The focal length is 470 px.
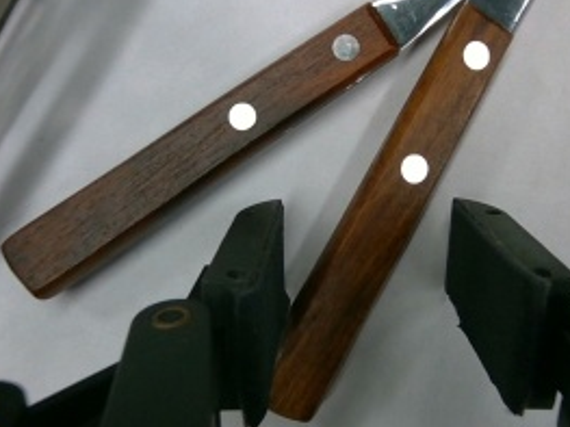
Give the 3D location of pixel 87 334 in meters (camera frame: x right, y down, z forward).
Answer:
(-0.046, 0.029, 0.115)

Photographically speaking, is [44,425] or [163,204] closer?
[44,425]

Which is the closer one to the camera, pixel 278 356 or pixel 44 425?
pixel 44 425

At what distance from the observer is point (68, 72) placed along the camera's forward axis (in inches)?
4.50

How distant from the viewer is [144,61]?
0.370ft

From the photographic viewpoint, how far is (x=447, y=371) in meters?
0.108

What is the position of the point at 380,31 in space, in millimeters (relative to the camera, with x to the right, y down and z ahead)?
(21, -39, 99)

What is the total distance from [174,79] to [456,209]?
71mm

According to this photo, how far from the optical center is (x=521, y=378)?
6.8 cm

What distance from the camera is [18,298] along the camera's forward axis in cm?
11.7

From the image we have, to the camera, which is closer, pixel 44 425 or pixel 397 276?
pixel 44 425

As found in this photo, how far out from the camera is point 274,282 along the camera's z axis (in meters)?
0.081

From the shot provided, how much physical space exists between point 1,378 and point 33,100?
0.066 metres

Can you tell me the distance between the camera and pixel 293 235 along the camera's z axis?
111 mm

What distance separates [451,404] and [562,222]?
50mm

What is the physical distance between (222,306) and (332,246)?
3.9 centimetres

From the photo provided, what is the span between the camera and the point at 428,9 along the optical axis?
0.102m

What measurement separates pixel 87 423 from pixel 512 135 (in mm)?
100

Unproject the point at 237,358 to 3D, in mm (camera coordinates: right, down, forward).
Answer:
(-7, 21, 68)

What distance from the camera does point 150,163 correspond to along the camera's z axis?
0.105 metres

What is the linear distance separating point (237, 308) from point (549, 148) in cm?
8.3
